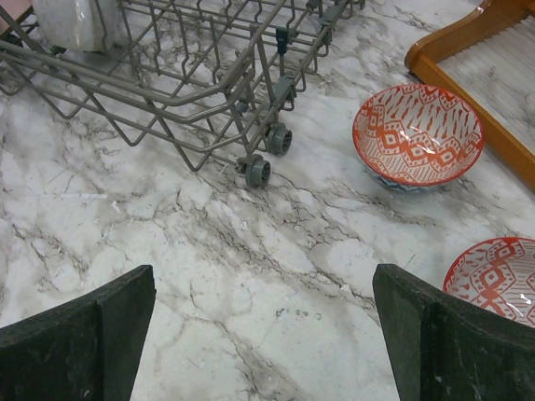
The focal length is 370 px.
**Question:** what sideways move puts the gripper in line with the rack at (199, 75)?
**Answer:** 9.7 centimetres left or so.

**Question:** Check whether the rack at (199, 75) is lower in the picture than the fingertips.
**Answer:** No.

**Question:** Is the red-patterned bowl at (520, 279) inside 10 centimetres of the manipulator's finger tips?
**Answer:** No.

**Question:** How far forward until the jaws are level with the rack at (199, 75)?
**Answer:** About 39.2 centimetres.

